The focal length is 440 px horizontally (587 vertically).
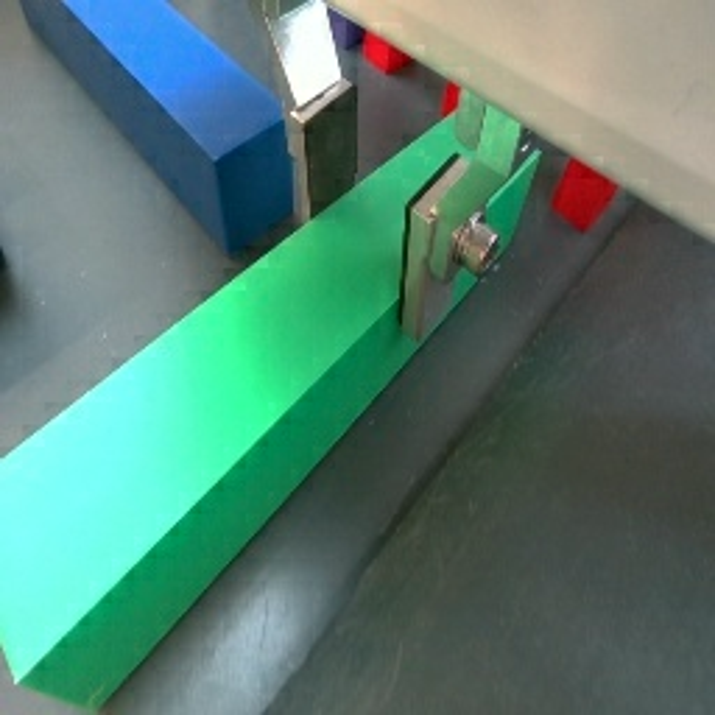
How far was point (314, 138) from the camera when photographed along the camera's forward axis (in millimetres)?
137

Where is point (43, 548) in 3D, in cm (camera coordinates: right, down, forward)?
(-6.6, 3.1, 9.3)

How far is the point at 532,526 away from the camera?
0.107 meters

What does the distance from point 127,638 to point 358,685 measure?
0.190 feet

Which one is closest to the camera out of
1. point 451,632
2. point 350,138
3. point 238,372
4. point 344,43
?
point 451,632

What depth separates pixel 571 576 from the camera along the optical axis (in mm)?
93

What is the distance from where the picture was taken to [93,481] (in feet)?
0.330

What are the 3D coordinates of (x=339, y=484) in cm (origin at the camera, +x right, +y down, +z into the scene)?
(-0.3, 3.2, 14.6)

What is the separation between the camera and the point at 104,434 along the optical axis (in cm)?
10.6

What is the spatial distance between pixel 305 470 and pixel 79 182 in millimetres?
153

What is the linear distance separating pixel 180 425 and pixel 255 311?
0.112ft

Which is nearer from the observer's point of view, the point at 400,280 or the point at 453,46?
the point at 453,46

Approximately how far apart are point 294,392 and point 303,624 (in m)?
0.052

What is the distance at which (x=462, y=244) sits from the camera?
11.6 cm

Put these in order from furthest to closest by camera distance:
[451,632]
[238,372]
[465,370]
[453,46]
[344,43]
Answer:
[344,43]
[465,370]
[238,372]
[451,632]
[453,46]

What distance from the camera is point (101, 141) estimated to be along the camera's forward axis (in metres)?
0.214

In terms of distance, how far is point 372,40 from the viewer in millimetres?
263

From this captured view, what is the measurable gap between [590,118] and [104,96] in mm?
228

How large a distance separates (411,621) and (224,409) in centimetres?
6.1

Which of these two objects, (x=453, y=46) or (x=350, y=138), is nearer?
(x=453, y=46)

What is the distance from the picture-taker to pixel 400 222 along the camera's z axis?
0.155 metres

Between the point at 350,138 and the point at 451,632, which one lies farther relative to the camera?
the point at 350,138

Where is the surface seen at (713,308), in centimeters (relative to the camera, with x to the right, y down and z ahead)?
(11.1, -1.1, 13.1)
